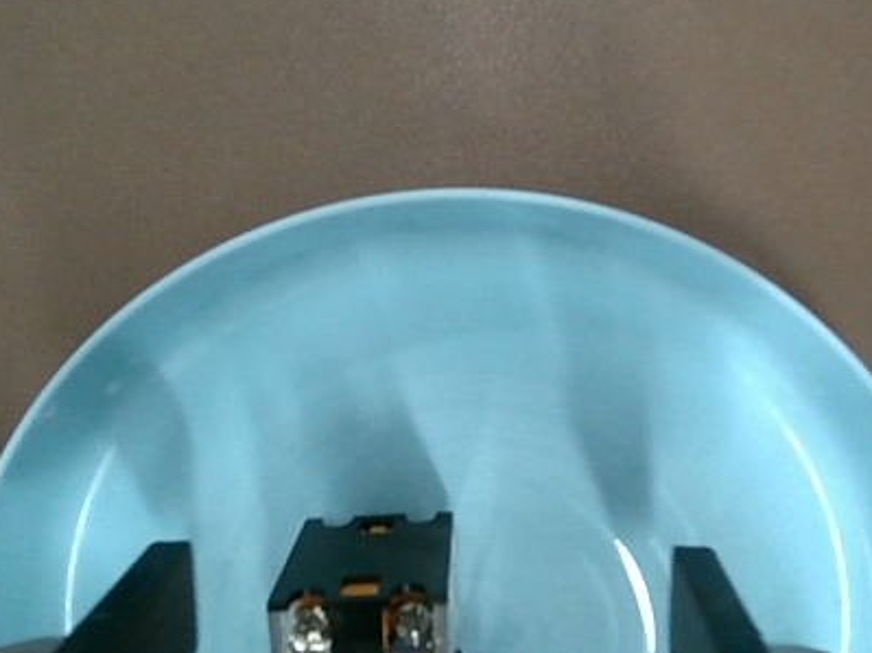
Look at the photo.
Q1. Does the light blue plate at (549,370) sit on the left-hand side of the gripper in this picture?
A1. no

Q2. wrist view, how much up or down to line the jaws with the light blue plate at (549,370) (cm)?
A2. 4.4 centimeters up

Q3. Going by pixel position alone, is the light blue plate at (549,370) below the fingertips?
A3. no

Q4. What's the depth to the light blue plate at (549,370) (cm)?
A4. 16.1 centimeters

